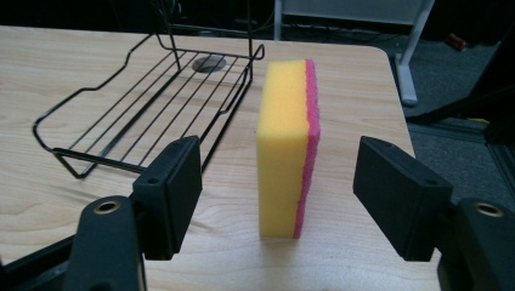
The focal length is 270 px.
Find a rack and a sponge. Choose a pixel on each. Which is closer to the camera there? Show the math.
Rack: pixel (170, 96), depth ≈ 33.0 cm
Sponge: pixel (288, 124), depth ≈ 12.3 cm
Compare the depths: 12.3 < 33.0
Closer to the camera: sponge
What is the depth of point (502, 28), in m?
1.567
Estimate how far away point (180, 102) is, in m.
0.320
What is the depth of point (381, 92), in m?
0.317
